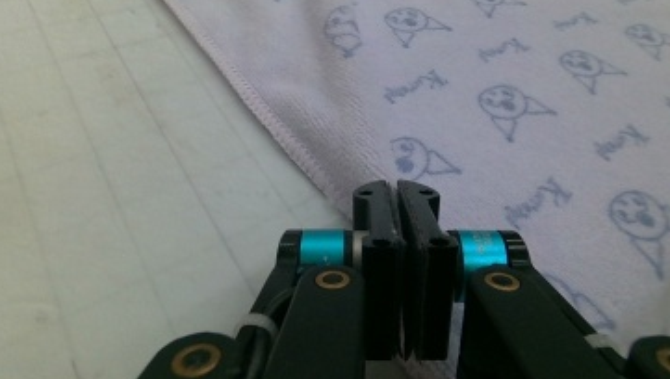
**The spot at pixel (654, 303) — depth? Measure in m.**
0.094 m

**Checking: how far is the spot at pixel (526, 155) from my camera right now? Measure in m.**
0.132 m

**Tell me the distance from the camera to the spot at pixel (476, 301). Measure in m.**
0.067 m

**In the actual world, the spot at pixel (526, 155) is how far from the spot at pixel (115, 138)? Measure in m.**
0.132 m

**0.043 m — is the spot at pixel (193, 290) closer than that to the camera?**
no

